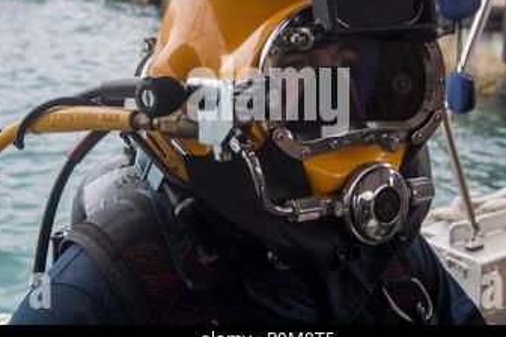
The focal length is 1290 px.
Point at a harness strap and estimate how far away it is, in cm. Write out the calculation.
Position in the image: (137, 262)
Endpoints: (101, 209), (179, 322)
Apparent size = √((179 - 101)² + (322 - 209)²) = 137 px
True size ≈ 16.7 cm
Distance from the camera = focal length · true size / apparent size = 1290 · 16.7 / 137 = 157.2 cm
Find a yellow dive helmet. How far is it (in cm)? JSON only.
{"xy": [294, 23], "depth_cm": 155.6}
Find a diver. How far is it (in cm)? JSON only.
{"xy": [273, 169], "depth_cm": 156.4}
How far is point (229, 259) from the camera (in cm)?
160.3
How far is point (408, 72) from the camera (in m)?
1.696
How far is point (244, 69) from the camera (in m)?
1.542
